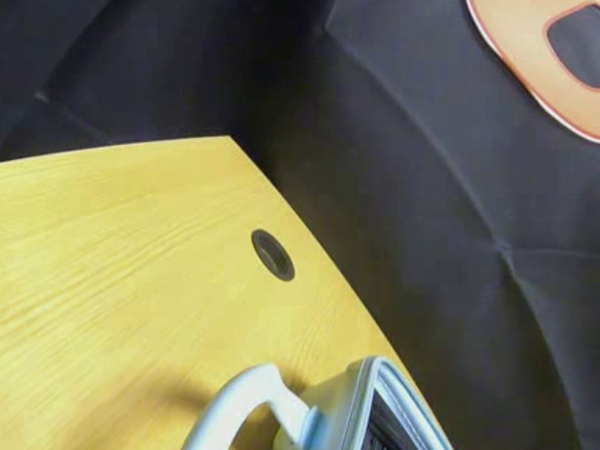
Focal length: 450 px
From the viewpoint of this photo, the spot at pixel x=500, y=376 is 47.6 cm away.
The spot at pixel x=80, y=78 has a depth from the camera of 45.5 cm.
Seen from the camera, the spot at pixel x=330, y=99 lies at a depth of 45.3 cm.
In camera coordinates, the spot at pixel x=419, y=85 has a depth of 43.6 cm.
